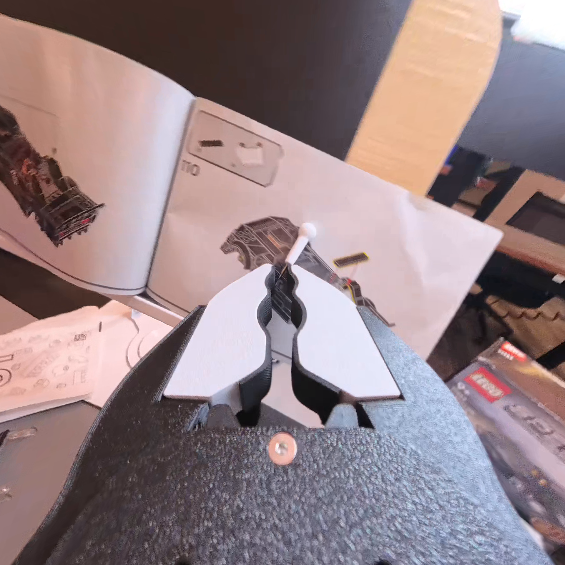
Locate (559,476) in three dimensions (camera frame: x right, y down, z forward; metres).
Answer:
(0.254, 0.178, 0.217)

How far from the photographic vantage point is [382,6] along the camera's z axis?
112mm

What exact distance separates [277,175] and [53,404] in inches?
11.66

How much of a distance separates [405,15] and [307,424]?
1.134 ft

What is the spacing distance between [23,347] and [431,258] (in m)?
0.395

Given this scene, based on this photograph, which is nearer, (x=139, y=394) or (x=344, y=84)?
(x=139, y=394)

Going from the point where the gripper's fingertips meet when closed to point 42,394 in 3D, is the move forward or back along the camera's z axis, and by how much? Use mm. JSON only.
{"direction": "forward", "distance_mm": 86}

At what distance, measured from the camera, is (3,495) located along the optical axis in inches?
7.20

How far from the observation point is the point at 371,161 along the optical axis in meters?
0.130

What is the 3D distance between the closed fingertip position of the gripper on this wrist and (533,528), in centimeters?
38.3

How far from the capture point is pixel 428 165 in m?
0.127

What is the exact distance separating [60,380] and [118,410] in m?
0.273

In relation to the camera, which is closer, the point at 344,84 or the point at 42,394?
the point at 344,84

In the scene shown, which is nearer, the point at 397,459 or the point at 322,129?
the point at 397,459

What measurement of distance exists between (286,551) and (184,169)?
0.526ft

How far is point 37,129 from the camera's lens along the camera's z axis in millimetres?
136

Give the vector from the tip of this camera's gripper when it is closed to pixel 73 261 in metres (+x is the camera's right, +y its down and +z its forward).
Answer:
(-0.129, -0.005, 0.002)

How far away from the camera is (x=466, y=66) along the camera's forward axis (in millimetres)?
113

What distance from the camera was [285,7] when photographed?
0.385ft

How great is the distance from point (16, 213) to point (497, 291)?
2.190 meters

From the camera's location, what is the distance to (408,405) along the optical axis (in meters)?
0.061

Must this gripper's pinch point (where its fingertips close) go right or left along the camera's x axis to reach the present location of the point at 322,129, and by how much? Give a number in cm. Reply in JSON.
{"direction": "right", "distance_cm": 2.2}

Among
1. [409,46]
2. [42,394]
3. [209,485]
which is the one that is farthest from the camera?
[42,394]

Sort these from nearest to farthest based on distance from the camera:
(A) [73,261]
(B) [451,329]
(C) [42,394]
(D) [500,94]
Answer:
(A) [73,261], (D) [500,94], (C) [42,394], (B) [451,329]

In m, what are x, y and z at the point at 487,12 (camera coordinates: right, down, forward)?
(0.092, -0.122, 0.107)

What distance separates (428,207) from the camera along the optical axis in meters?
0.125

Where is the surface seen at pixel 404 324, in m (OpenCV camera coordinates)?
(0.070, 0.024, 0.137)
